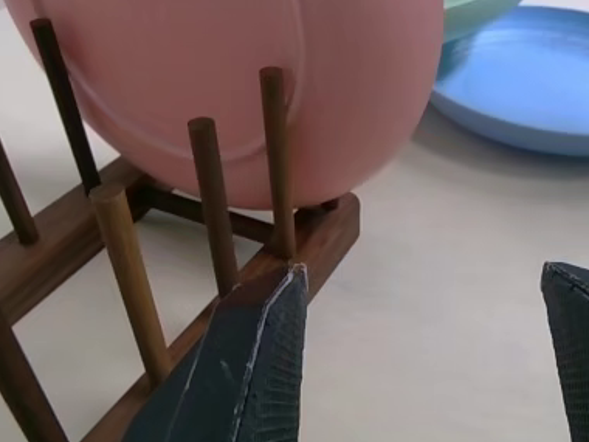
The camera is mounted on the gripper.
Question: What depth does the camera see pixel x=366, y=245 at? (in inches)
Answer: Its depth is about 11.2 in.

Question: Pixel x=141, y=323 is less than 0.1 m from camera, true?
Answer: no

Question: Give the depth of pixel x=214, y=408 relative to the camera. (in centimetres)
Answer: Approximately 6.7 cm.

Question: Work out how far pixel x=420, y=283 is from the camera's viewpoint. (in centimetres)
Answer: Approximately 26.3 cm.

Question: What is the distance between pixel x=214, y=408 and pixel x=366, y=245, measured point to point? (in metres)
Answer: Roughly 0.222 m.

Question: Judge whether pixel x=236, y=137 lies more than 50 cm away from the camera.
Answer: no

